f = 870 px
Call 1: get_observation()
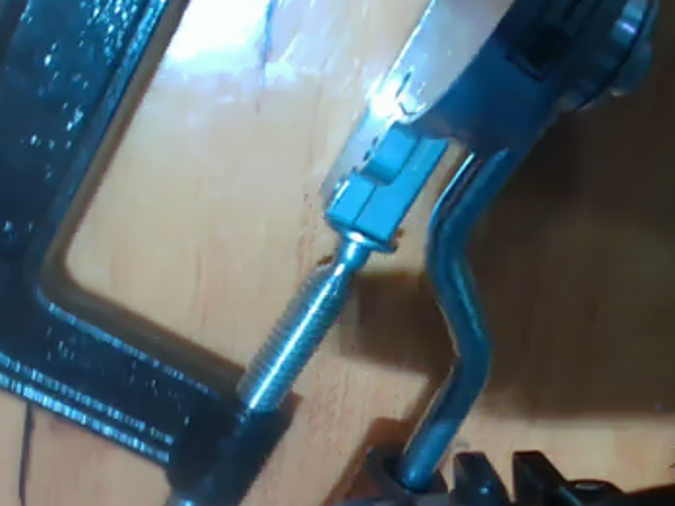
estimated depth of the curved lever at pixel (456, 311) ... 248mm
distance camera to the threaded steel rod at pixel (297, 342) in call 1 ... 267mm
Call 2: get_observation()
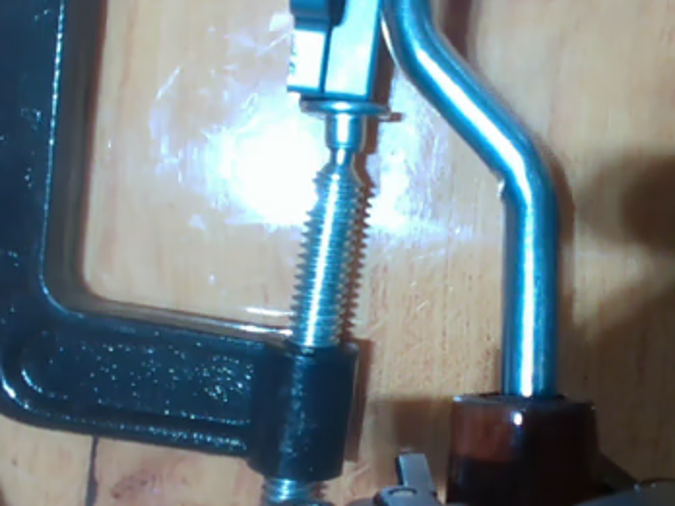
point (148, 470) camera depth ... 272mm
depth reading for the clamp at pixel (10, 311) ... 256mm
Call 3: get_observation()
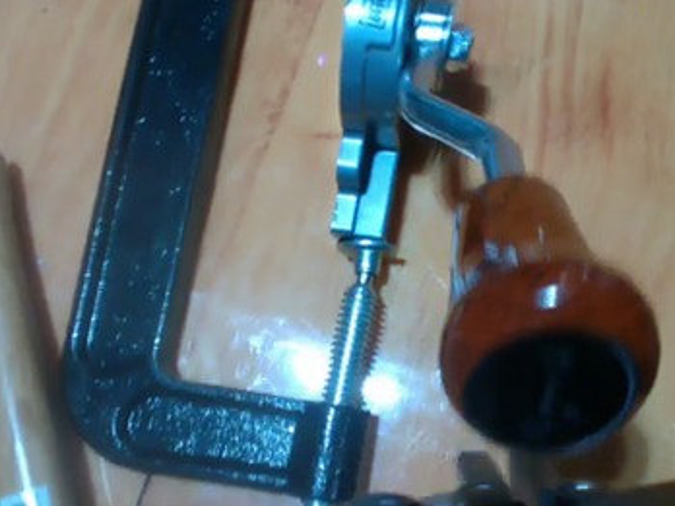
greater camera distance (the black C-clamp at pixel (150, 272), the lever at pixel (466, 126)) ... the black C-clamp
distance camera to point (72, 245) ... 397mm
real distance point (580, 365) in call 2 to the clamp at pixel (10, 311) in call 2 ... 166mm
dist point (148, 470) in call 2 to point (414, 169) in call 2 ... 123mm
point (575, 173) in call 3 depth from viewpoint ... 376mm
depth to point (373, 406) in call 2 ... 262mm
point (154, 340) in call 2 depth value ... 253mm
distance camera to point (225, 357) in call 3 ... 375mm
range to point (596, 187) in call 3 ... 373mm
